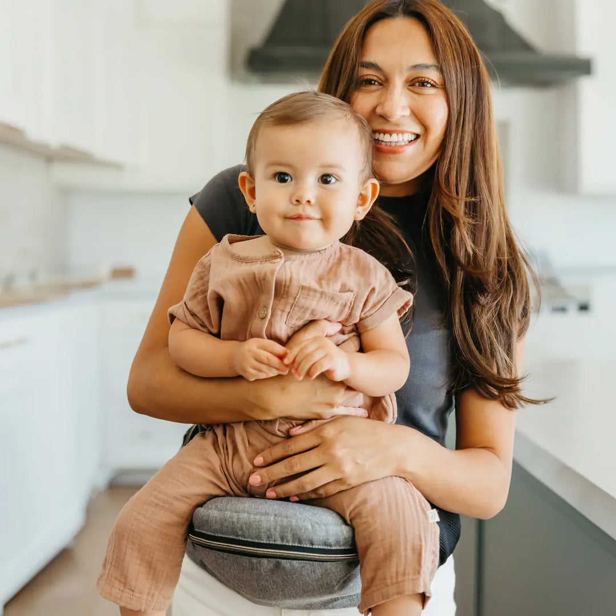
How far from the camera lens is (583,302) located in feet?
13.1

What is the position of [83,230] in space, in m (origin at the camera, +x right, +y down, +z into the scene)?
(-1.30, -0.45, 4.25)

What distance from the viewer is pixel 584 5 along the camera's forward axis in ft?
13.3

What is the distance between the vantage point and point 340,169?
3.08 feet

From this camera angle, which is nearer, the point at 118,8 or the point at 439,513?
the point at 439,513

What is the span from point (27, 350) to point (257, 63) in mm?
2135

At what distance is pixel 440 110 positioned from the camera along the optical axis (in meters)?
1.15

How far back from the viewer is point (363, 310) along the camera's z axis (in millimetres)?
964

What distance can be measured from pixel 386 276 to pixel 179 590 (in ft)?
1.97

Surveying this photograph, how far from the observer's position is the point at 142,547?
915mm

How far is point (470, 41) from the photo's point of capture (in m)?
1.18

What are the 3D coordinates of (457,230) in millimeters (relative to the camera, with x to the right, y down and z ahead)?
(238, -124, 1166)

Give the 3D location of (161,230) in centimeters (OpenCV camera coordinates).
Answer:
(-85, -45, 428)

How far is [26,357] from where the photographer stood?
240 cm

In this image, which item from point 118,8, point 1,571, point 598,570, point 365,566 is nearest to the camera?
point 365,566

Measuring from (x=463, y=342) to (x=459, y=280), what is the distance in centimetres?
10

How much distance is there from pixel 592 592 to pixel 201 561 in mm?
566

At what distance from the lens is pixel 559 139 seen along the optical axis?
445cm

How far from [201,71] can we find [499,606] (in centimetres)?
317

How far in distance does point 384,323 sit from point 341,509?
0.24m

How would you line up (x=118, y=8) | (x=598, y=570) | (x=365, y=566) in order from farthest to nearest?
1. (x=118, y=8)
2. (x=598, y=570)
3. (x=365, y=566)

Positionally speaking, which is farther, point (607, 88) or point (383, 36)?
point (607, 88)

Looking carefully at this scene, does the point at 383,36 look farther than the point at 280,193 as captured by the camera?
Yes
